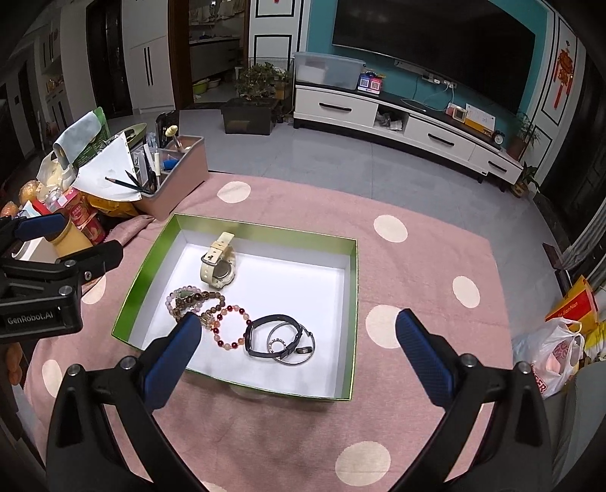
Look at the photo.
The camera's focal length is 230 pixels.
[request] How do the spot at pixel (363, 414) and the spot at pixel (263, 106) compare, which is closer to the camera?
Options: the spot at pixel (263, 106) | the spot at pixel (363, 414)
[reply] the spot at pixel (363, 414)
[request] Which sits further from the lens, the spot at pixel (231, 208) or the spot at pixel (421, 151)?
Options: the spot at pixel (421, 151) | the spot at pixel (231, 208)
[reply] the spot at pixel (421, 151)
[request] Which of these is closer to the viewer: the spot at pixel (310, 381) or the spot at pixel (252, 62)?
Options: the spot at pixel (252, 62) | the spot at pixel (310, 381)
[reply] the spot at pixel (310, 381)
